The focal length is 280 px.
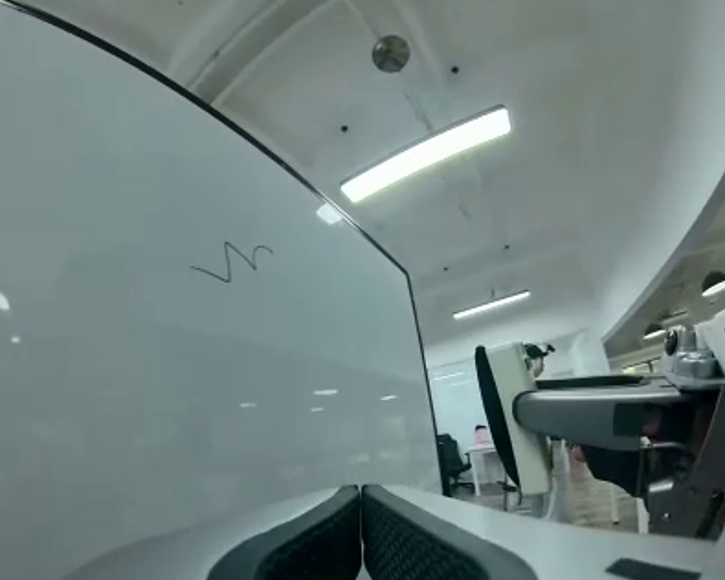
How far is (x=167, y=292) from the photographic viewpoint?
0.907ft

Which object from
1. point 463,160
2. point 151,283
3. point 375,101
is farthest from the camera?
point 463,160

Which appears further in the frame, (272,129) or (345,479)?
(272,129)

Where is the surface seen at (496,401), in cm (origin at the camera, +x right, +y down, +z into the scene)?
(9.5, 7.4, 17.2)

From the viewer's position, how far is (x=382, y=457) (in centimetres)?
49.7

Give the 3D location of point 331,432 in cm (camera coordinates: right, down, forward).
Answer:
(-5.1, 22.9, 40.6)

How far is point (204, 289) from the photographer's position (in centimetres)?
32.0

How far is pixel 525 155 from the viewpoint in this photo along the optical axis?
2.84 meters

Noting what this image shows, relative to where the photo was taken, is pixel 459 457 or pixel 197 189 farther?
pixel 459 457

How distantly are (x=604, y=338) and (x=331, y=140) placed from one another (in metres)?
5.29

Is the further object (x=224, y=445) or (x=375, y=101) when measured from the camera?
(x=375, y=101)

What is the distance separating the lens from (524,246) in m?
4.34

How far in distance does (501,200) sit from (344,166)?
2079 mm

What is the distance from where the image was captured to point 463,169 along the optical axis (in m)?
3.04

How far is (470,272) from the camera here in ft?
16.23

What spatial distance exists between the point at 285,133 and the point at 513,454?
2.81 metres

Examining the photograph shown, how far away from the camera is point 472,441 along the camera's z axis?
4.52m

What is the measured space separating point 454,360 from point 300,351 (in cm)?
544.3

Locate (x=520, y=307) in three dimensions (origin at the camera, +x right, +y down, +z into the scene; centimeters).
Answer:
(308.0, 23.7, 506.5)

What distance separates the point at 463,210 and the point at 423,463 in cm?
336.3

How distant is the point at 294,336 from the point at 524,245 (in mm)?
4819

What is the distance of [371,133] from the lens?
254.0 centimetres

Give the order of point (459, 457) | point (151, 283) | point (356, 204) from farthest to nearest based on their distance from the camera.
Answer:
point (459, 457) → point (356, 204) → point (151, 283)
